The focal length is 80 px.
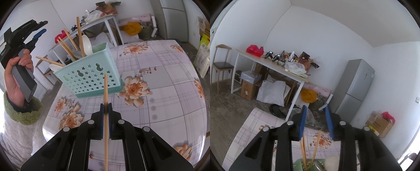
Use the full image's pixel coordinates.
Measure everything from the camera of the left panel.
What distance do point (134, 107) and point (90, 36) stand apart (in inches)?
86.24

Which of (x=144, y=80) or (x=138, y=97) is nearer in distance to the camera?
(x=138, y=97)

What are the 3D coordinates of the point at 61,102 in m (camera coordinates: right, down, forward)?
(-0.210, 0.074, 0.340)

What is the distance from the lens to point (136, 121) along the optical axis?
168 millimetres

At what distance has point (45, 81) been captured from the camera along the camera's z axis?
5.068 ft

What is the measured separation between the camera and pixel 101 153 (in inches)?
5.66

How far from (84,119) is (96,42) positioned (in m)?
1.424

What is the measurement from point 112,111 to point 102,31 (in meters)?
1.885

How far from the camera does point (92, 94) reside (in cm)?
27.7

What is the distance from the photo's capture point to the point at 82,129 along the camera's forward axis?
6.6cm

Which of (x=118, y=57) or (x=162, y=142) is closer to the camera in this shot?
(x=162, y=142)

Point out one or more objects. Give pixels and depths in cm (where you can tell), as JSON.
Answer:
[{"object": "single wooden chopstick", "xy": [106, 92]}, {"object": "pale green utensil caddy", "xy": [90, 77], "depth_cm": 22.1}, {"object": "floral table", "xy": [164, 94], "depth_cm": 17.6}, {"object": "white bag", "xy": [201, 58]}]

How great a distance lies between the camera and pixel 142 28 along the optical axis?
117.2 cm

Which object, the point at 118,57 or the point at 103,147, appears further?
the point at 118,57

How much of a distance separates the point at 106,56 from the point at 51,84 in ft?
6.314

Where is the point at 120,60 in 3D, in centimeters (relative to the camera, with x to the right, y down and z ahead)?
(7.0, -12.0, 35.7)

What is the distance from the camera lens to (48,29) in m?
1.362

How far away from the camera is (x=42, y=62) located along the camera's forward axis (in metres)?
1.407
